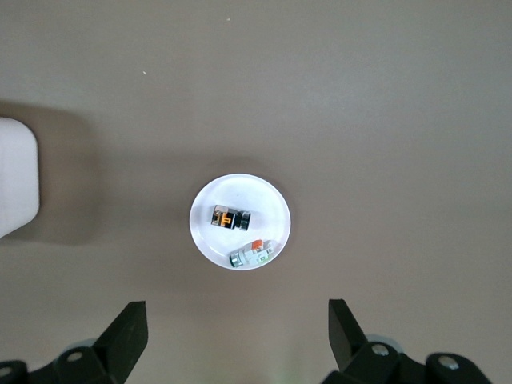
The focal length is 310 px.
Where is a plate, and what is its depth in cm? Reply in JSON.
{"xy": [238, 191], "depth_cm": 56.8}
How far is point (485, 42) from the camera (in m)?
0.51
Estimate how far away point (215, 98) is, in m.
0.54
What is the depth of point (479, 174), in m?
0.55
